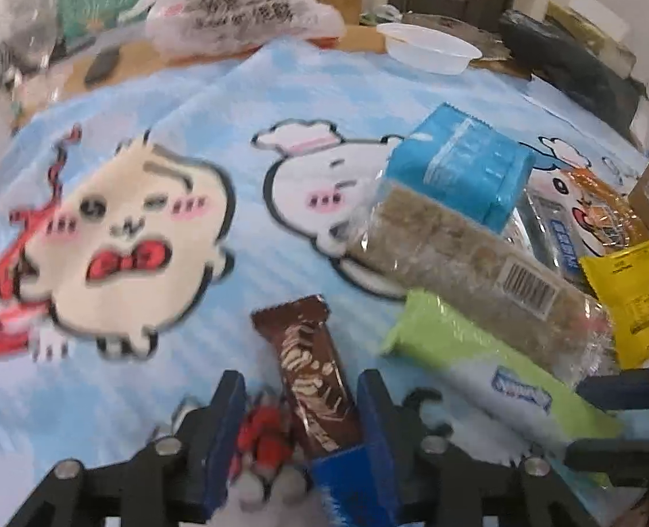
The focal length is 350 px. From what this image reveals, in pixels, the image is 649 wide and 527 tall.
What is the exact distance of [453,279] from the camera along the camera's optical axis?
0.509 ft

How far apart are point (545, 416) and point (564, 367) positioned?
0.106ft

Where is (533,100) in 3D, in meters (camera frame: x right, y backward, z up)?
(0.289, -0.386, 0.227)

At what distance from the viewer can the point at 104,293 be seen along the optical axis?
14.9 cm

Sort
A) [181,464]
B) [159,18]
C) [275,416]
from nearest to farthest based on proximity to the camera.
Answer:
1. [181,464]
2. [275,416]
3. [159,18]

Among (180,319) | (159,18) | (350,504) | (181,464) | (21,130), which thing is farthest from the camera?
(159,18)

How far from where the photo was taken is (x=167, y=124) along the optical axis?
0.713ft

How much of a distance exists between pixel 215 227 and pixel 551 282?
6.88 inches

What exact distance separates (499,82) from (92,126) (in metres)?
0.495

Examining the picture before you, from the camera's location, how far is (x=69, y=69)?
384 mm

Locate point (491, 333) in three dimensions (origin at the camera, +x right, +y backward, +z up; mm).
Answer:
(77, -148, -31)

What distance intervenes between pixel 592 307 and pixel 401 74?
329mm

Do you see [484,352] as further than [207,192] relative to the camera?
No

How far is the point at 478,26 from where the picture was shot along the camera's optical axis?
172.4 centimetres

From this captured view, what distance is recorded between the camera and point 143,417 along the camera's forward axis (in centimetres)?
11.5

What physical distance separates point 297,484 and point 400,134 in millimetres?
250

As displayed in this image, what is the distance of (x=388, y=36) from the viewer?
1.206 ft

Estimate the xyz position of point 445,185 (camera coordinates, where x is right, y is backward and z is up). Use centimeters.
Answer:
(6.0, -16.5, 3.9)

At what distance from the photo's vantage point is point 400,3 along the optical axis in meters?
1.588

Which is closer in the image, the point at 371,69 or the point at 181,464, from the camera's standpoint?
the point at 181,464

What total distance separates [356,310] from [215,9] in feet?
1.188

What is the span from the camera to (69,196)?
17.0 cm

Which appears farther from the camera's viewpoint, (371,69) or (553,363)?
(371,69)
